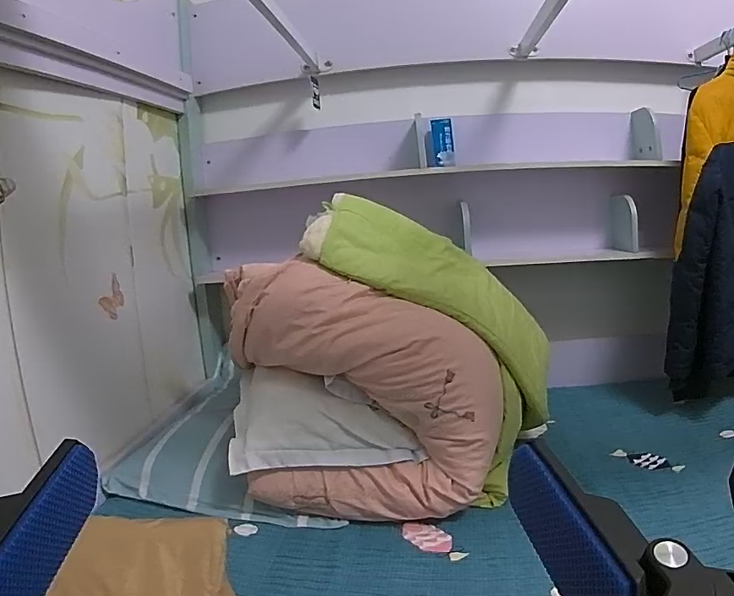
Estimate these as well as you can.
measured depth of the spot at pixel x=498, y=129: 4.3 ft.
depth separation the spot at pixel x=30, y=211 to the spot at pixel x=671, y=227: 1.6 ft.
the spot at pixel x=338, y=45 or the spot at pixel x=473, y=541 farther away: The spot at pixel x=338, y=45.
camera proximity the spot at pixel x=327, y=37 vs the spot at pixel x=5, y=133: The spot at pixel x=5, y=133.
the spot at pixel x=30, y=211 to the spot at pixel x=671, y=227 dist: 4.9 ft.
